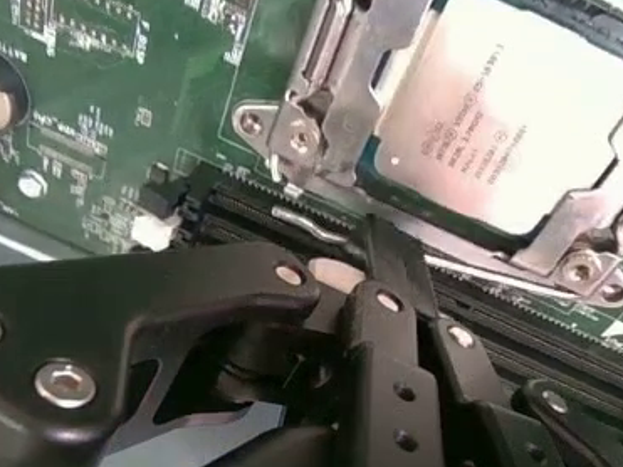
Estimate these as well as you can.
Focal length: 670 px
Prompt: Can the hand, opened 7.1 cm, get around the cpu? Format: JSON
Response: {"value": true}

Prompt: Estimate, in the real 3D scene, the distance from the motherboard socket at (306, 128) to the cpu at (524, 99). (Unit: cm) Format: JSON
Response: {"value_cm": 4.6}

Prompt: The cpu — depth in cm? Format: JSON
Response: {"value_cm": 12.8}

